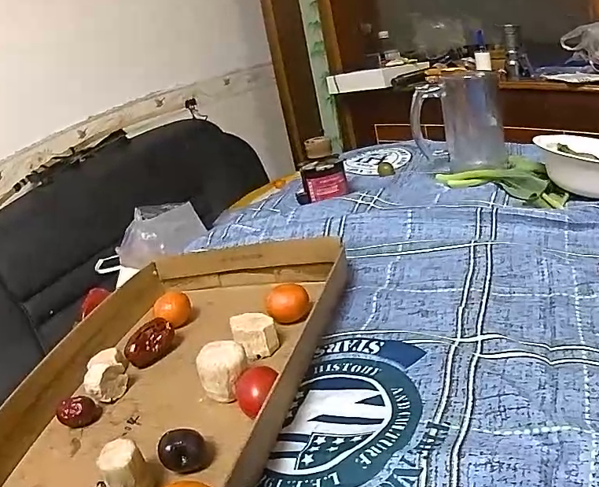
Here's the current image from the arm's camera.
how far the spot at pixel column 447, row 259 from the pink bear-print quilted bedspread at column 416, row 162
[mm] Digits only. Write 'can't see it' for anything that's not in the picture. can't see it
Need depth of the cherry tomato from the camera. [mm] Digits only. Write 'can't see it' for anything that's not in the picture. 267
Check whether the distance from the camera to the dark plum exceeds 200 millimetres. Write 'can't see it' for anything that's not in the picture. Yep.
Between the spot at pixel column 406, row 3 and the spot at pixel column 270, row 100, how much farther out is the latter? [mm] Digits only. 520
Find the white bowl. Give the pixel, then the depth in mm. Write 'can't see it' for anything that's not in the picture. column 593, row 165, 450 millimetres
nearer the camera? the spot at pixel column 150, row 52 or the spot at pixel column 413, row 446 spot at pixel column 413, row 446
